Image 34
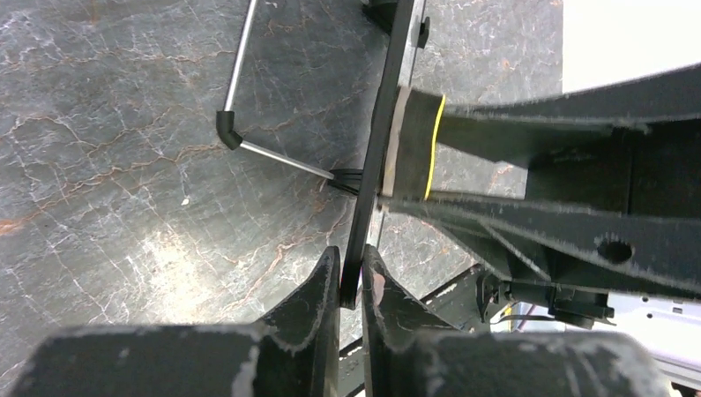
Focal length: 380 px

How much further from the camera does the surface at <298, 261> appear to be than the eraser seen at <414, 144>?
The surface at <298, 261> sits 17.5 cm further back.
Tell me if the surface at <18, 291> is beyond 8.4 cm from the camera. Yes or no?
yes
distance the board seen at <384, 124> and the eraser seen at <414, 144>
Around 1.3 cm, point to point.
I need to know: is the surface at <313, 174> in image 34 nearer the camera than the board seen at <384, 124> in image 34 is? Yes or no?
no
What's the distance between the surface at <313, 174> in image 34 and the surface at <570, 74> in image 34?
roughly 65.5 cm
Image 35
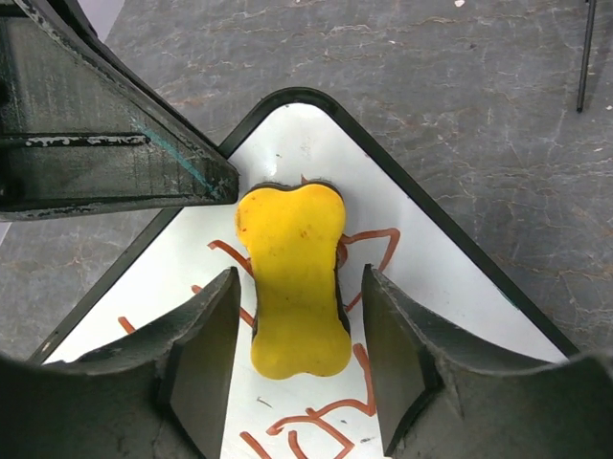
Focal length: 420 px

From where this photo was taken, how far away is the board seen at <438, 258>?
16.1 cm.
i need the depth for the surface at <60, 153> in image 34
The surface at <60, 153> in image 34 sits about 19.2 cm away.
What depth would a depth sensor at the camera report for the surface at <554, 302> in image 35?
Looks like 22.7 cm.
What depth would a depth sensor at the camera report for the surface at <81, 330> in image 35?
16.6 cm, roughly.
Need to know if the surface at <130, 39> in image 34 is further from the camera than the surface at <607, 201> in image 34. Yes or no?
yes
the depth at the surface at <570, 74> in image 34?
Close to 72.5 cm.
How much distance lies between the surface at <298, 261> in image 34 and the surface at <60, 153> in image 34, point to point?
That's roughly 16.8 cm.
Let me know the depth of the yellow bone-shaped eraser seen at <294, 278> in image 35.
14.3 cm or so.
